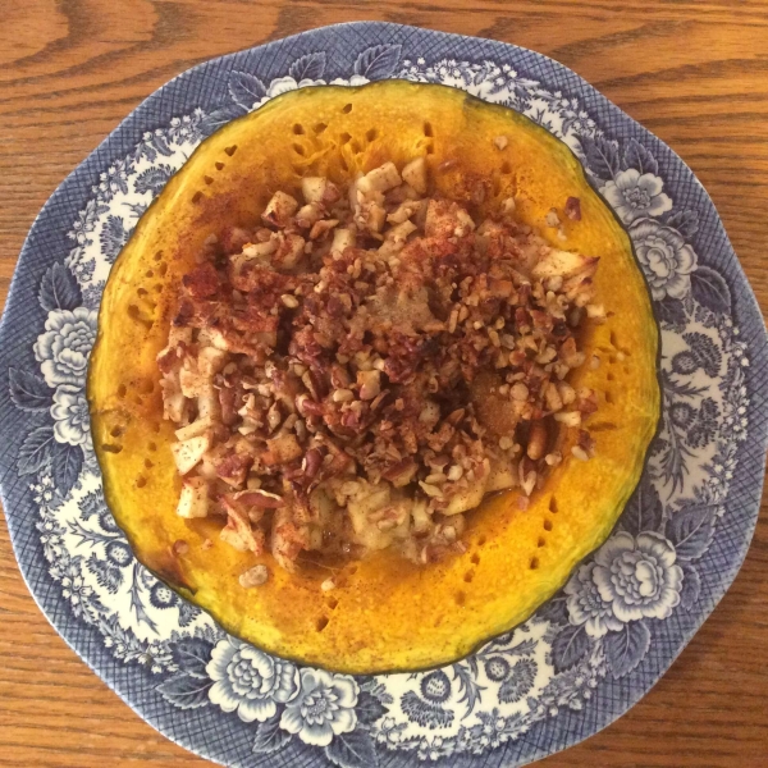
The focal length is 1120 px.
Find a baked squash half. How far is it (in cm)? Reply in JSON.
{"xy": [498, 531], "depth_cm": 36.0}
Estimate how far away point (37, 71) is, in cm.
47.1
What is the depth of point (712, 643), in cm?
42.5
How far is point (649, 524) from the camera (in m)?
0.409
